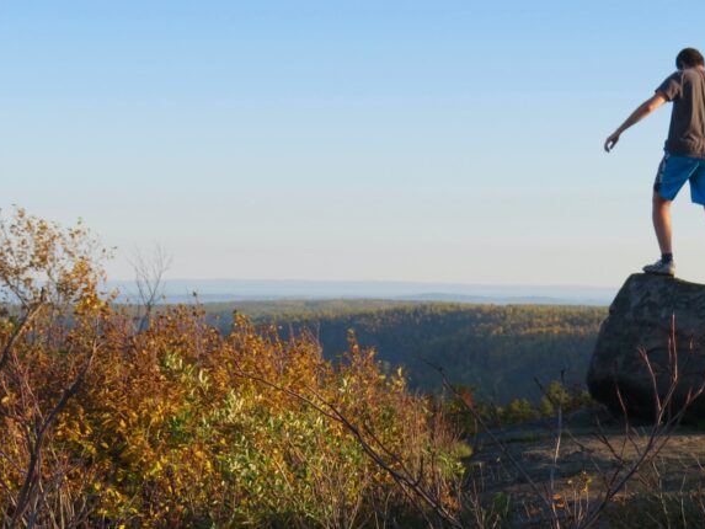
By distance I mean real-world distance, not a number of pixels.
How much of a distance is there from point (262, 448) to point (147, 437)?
1004mm

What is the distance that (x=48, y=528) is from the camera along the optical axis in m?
5.59

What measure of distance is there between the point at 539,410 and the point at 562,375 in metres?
15.6

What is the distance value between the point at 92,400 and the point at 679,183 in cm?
662

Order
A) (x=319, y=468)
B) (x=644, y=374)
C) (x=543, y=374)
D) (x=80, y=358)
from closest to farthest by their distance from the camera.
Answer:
1. (x=319, y=468)
2. (x=80, y=358)
3. (x=644, y=374)
4. (x=543, y=374)

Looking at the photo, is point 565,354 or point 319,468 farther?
point 565,354

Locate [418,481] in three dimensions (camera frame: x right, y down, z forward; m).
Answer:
(0.20, 0.64, 2.85)

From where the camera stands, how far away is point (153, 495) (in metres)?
8.11

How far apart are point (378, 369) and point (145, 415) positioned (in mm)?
4117

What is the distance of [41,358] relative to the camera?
909cm

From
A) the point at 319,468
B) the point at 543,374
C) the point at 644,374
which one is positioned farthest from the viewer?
the point at 543,374

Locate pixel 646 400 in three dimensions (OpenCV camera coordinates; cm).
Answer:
(351, 162, 1148)

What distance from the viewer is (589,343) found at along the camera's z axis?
69673 mm

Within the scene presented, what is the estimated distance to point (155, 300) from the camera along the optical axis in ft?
38.7

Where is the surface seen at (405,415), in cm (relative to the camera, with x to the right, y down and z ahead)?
(59, 169, 1086)

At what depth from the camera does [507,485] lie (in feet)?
30.4

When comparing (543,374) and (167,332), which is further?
(543,374)

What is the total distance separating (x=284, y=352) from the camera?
11.3m

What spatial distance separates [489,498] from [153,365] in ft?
10.8

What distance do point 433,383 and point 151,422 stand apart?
2047 inches

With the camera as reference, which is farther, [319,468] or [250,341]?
[250,341]

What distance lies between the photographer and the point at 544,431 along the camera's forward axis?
13.6 meters

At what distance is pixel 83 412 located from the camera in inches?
337
